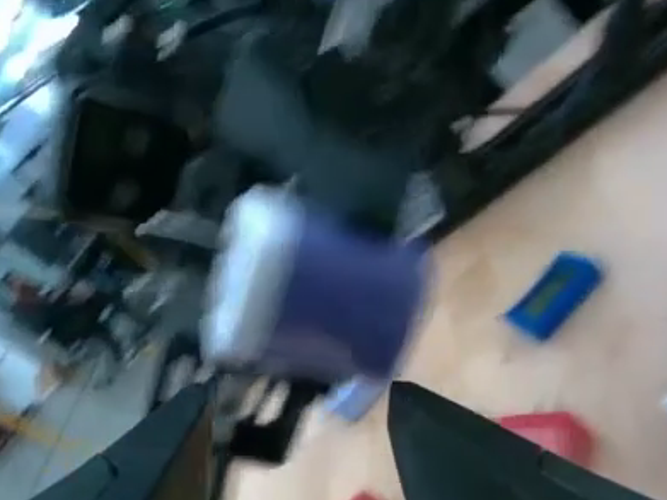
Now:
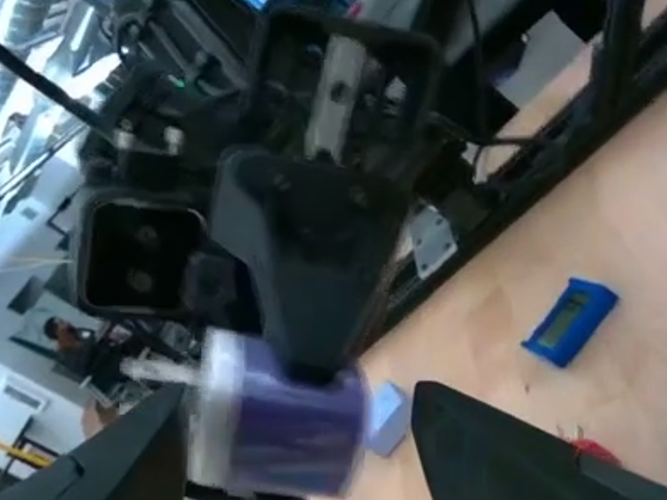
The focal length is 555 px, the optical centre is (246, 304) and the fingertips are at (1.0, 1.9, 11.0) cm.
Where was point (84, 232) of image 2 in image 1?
[67, 136]
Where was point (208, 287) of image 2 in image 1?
[205, 195]
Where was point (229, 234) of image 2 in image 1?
[242, 121]
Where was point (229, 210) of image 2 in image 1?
[244, 93]
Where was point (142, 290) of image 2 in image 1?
[126, 202]
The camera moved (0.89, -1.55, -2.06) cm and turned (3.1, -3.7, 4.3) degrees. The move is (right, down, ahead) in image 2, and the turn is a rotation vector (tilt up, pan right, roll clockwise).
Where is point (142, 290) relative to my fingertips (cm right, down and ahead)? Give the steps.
Same point in image 1: (126, 202)
Lens distortion: small
Without the rotation = (126, 202) rotated by (-3.1, 3.7, -4.3) degrees = (158, 242)
Parallax in y = 242 - 290 = -48 px
Pixels from centre = 242 - 304 = -62 px
Depth = (focal length · move down - pixels from centre · move ahead) / parallax = (555 · (-1.55) - (-62) · (-2.06)) / (-48) = (-860.25 - 127.72) / (-48) = -987.97 / (-48) = 20.6 cm
Right of the camera = (x - centre x) · depth / focal length = (142 - 246) · 20.6 / 555 = -3.9 cm
Down from the camera = (y - centre y) · depth / focal length = (290 - 304) · 20.6 / 555 = -0.5 cm
From the fingertips = (right, down, depth) - fingertips = (-3.9, -0.5, 20.6) - (1.0, 1.9, 11.0) = (-4.9, -2.4, 9.6) cm
Between the fingers? no
